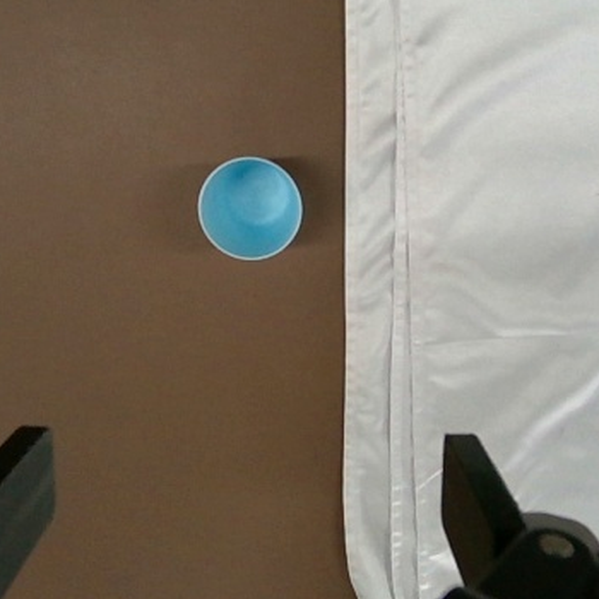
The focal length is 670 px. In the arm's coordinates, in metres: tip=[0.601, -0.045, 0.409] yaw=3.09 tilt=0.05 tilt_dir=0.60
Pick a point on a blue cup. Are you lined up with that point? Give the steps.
Blue cup: pixel (249, 201)
Going straight down, the gripper lands at: (297, 229)
Offset right in the picture ≈ -0.040 m
Offset up in the picture ≈ 0.026 m
Picture right, in the arm's axes = (cos(yaw), sin(yaw)) = (cos(3.09), sin(3.09)) = (-0.999, 0.052)
Picture up, in the arm's axes = (-sin(yaw), cos(yaw)) = (-0.052, -0.999)
Move = offset right × picture right + offset up × picture up = -0.040 × (-0.999, 0.052) + 0.026 × (-0.052, -0.999) = (0.039, -0.028) m
Goal = tip + move = (0.601, -0.045) + (0.039, -0.028) = (0.640, -0.073) m
Length of the move = √(0.039² + (-0.028)²) = 0.048 m
Lined up (within 0.02 m)? 0.048 ≥ 0.02, so no
